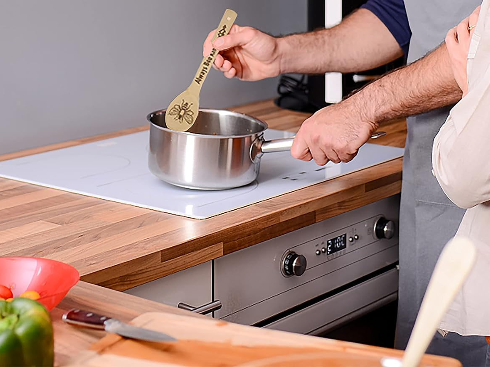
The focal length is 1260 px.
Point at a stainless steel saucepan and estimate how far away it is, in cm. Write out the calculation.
Location: (211, 149)
Opposite edges: (148, 154), (383, 133)
Size in the image = √((383 − 148)² + (154 − 133)²) = 236 px
Real size ≈ 38.1 cm
Depth = focal length × real size / size in the image = 1260 × 38.1 / 236 = 203.4 cm
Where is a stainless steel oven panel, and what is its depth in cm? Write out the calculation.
Location: (335, 272)
Opposite edges: (214, 296), (397, 220)
Size in the image = √((397 − 214)² + (296 − 220)²) = 198 px
Real size ≈ 33.0 cm
Depth = focal length × real size / size in the image = 1260 × 33.0 / 198 = 210.0 cm
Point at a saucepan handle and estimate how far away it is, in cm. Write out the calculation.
Location: (284, 144)
Opposite edges: (251, 149), (386, 133)
Size in the image = √((386 − 251)² + (149 − 133)²) = 136 px
Real size ≈ 22.1 cm
Depth = focal length × real size / size in the image = 1260 × 22.1 / 136 = 204.8 cm
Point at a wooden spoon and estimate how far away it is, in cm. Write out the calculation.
Location: (192, 94)
Opposite edges: (173, 129), (232, 11)
Size in the image = √((232 − 173)² + (129 − 11)²) = 132 px
Real size ≈ 22.4 cm
Depth = focal length × real size / size in the image = 1260 × 22.4 / 132 = 213.8 cm
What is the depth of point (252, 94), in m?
2.867
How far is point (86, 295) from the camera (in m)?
1.630
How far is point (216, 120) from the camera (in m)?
2.204
